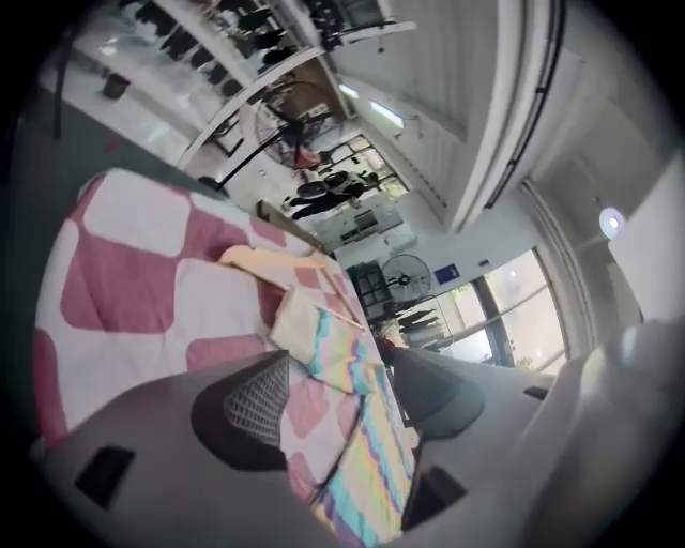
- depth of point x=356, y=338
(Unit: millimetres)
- Approx. 412mm.
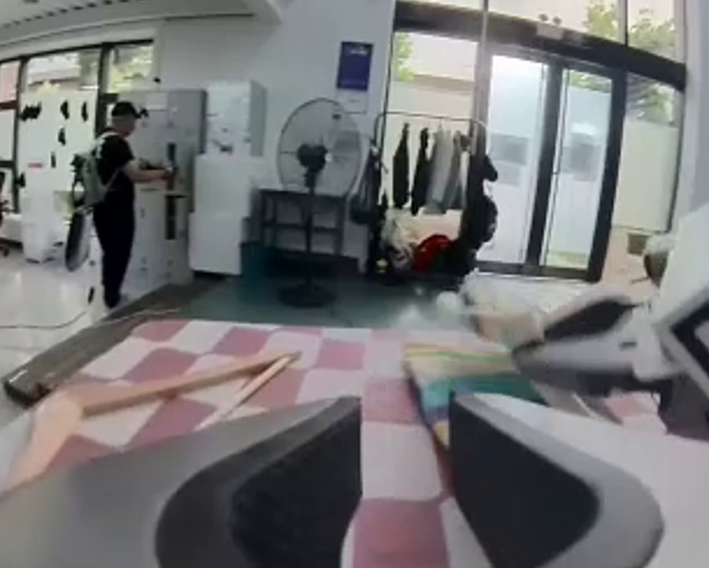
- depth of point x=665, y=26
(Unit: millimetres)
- Approx. 2511mm.
